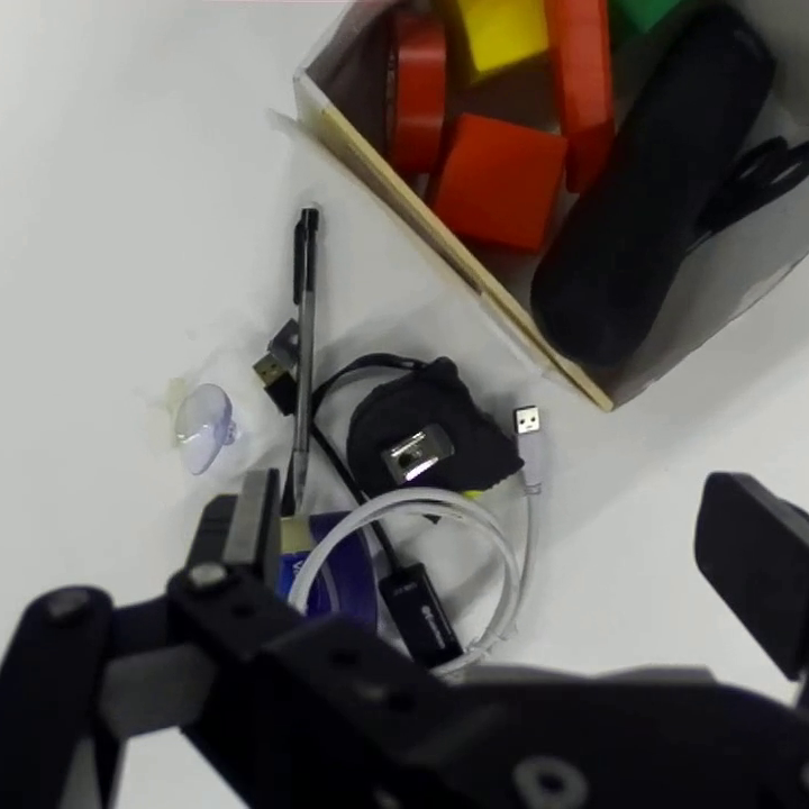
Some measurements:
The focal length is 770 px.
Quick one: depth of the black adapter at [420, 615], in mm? ~406 mm
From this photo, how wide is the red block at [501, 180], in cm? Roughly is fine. ~5 cm
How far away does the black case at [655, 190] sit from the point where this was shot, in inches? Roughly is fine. ~12 in
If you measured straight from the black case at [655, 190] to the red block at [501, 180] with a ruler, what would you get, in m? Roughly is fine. ~0.06 m
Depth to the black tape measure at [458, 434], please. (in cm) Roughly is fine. ~37 cm
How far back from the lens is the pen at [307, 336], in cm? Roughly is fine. ~38 cm
